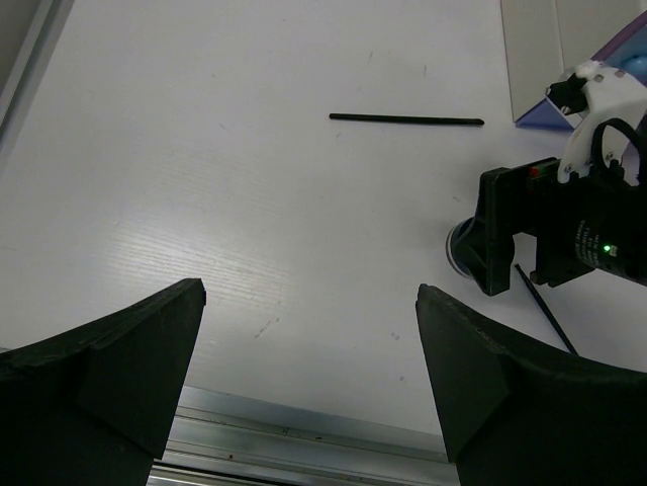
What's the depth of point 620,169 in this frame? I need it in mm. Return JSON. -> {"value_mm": 288}
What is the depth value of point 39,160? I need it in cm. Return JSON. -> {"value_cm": 36.2}
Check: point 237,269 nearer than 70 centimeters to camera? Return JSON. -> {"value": true}
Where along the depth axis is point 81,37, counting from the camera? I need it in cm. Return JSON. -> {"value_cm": 38.8}
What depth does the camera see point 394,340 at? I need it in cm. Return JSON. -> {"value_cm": 38.8}
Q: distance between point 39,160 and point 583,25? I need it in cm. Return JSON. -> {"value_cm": 51.4}
